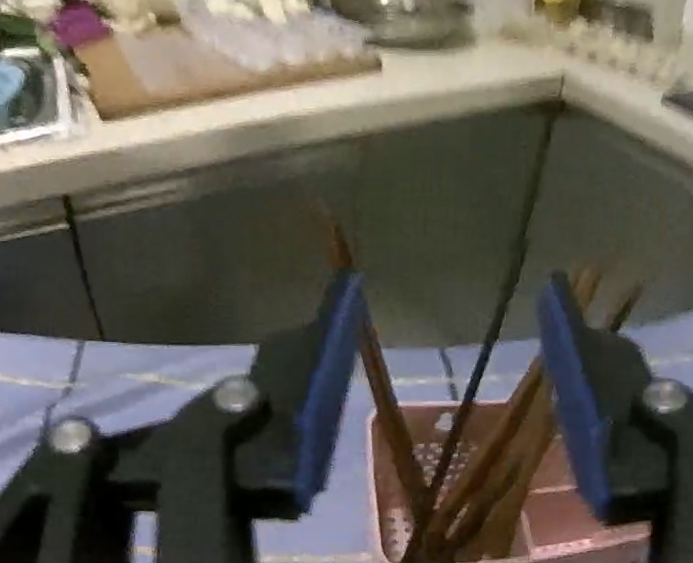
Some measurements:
What depth would a depth sensor at the camera report for point column 424, row 336?
A: 59.6 inches B: 40.2 inches C: 27.1 inches D: 18.3 inches
B
What depth would a depth sensor at the camera report for point column 352, row 16?
A: 64.0 inches B: 32.4 inches
B
What depth would a depth sensor at the camera report for point column 324, row 262?
A: 94.2 inches B: 165.1 inches C: 30.6 inches D: 53.7 inches
C
What depth would a depth sensor at the camera report for point column 610, row 174?
A: 32.0 inches B: 68.9 inches
A
What depth would a depth sensor at the camera report for point column 669, row 425?
A: 2.7 inches B: 16.9 inches C: 5.0 inches D: 9.1 inches
A
